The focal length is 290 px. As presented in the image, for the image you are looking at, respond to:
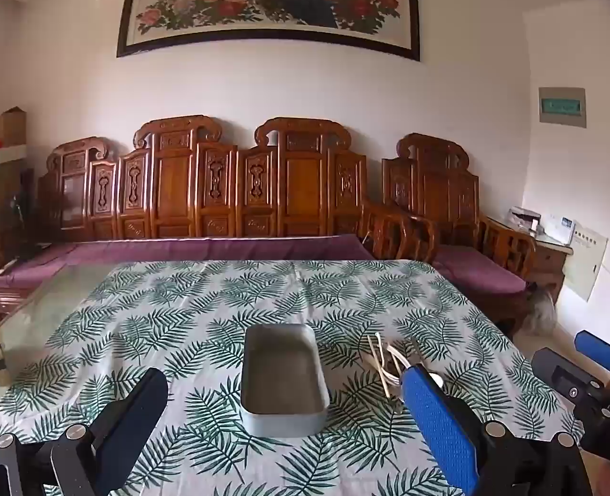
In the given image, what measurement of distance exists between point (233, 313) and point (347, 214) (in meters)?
1.095

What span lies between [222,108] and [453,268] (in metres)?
1.436

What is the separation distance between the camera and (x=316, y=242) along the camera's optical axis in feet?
4.841

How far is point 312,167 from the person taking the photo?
1.552 m

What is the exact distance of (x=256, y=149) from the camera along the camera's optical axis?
4.966 ft

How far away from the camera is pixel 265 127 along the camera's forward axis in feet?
4.880

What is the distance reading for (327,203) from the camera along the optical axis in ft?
5.180

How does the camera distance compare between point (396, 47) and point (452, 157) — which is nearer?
point (396, 47)

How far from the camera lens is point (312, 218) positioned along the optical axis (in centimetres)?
158.1

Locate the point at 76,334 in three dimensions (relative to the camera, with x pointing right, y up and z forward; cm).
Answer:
(-51.0, -17.7, 48.6)

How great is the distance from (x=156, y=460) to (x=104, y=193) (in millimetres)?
1629

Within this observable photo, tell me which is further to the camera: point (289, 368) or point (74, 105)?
point (74, 105)

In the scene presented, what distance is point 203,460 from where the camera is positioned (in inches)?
11.36

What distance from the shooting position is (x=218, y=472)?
10.80 inches

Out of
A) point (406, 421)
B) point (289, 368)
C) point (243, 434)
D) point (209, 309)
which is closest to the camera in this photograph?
point (243, 434)

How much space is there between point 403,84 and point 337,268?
4.343ft

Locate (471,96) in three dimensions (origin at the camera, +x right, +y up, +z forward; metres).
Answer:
(1.125, 1.055, 1.560)

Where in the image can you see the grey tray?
(285, 382)
